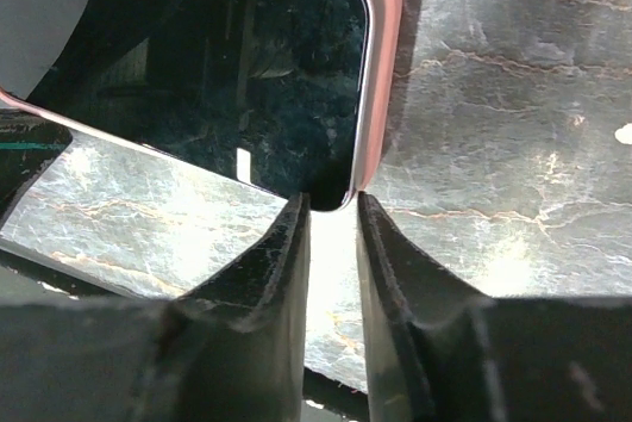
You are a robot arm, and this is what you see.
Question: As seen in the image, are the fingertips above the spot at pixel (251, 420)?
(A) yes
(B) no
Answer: (A)

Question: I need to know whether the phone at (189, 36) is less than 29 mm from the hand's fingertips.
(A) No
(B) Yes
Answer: (A)

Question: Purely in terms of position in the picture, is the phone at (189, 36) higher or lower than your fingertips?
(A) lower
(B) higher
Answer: (B)

